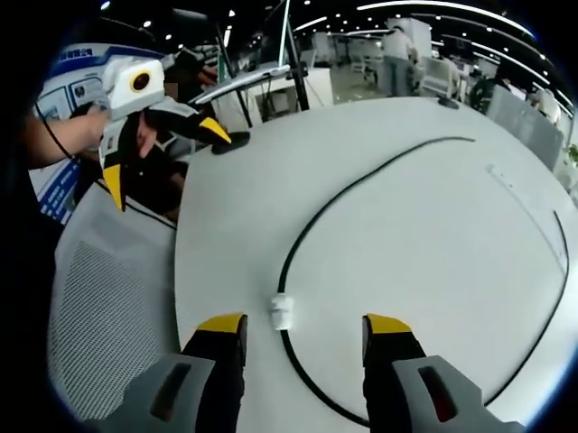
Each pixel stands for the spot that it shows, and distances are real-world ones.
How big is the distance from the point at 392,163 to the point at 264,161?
225 mm

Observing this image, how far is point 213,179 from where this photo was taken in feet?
1.09

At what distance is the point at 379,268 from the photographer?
174 millimetres

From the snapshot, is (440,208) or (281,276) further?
(440,208)

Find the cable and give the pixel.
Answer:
(283, 277)

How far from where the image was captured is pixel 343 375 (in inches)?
4.63

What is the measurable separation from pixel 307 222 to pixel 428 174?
213mm

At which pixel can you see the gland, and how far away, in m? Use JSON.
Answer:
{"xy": [281, 311], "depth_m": 0.148}

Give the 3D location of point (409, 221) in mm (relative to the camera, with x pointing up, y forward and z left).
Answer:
(4, 201, -134)

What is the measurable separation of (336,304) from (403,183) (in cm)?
19.4

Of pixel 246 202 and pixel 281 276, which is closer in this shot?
pixel 281 276

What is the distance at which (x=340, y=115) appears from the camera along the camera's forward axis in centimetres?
43.4

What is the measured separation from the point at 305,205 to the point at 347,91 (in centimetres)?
387.1

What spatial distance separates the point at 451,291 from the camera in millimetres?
137

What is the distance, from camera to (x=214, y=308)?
0.18 m

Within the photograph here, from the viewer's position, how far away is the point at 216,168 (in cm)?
36.1

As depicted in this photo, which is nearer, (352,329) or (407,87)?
(352,329)

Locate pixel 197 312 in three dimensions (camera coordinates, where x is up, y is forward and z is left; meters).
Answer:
(-0.097, 0.174, 0.110)

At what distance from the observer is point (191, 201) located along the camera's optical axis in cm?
30.4
